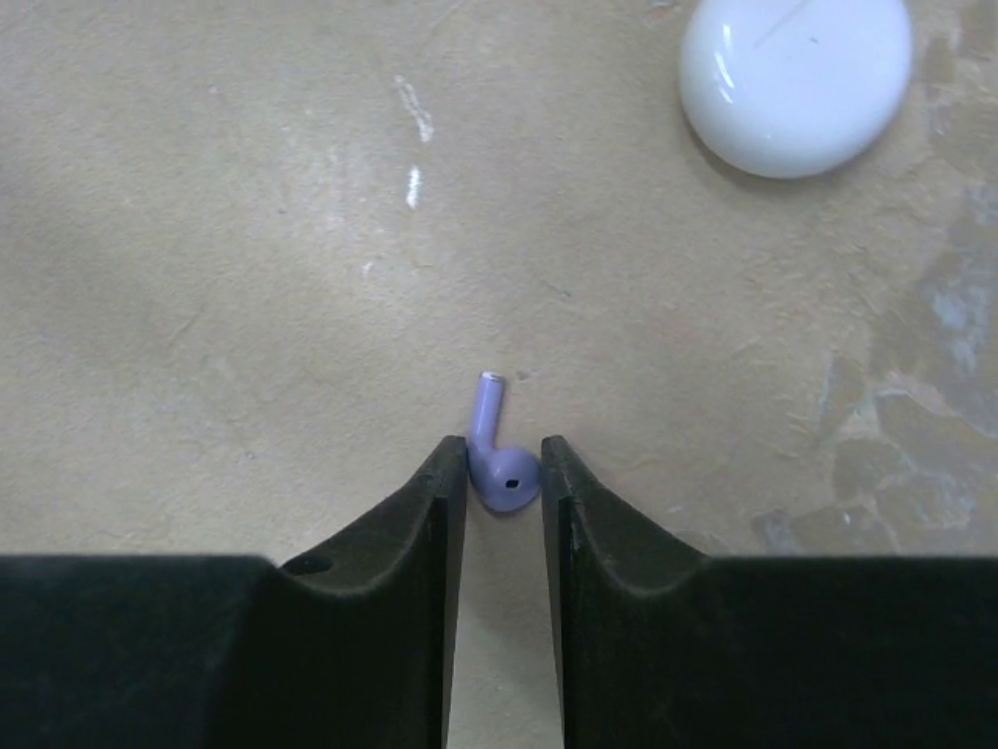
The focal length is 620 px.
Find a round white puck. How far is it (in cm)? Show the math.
Pixel: (794, 75)
Endpoints: (679, 89), (906, 89)
Span in the image = 906 - 679 = 227 px
True span ≈ 4.8 cm
Depth = focal length × true span / span in the image = 620 × 4.8 / 227 = 13.1 cm
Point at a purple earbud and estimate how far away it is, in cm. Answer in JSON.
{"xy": [504, 478], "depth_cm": 14.8}
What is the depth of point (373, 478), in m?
0.15
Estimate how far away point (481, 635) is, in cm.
15.6
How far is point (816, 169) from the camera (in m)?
0.14
